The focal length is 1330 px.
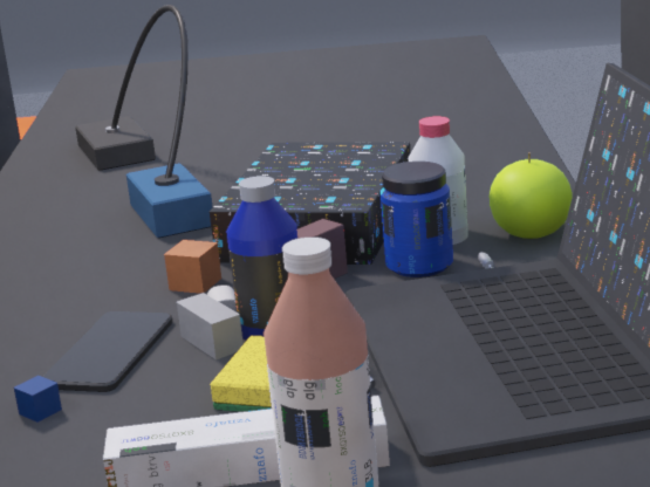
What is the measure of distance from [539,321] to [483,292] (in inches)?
3.22

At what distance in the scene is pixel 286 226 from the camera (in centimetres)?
114.0

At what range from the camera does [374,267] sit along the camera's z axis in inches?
51.39

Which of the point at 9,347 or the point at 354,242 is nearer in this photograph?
the point at 9,347

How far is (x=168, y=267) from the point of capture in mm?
1287

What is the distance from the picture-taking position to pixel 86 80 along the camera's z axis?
2127mm

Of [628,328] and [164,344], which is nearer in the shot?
[628,328]

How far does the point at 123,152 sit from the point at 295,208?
0.432m

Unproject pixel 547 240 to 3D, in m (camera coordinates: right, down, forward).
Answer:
(0.224, -0.003, 1.331)

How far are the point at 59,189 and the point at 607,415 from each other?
0.860 m

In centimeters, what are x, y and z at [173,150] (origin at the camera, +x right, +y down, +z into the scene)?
(-16.7, -10.3, 147.7)

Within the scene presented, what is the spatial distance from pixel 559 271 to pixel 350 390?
0.432 m

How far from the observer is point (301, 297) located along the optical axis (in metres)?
0.838

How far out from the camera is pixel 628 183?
1.120m

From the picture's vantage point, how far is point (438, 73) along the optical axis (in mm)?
1988

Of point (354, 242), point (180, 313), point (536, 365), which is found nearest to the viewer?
point (536, 365)

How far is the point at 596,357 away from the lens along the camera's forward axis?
105.6 centimetres

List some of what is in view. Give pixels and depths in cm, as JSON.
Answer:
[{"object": "bottle", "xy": [321, 398], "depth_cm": 84.5}, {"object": "cube", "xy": [192, 266], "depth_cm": 127.5}, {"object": "phone", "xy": [108, 351], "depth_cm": 116.0}]
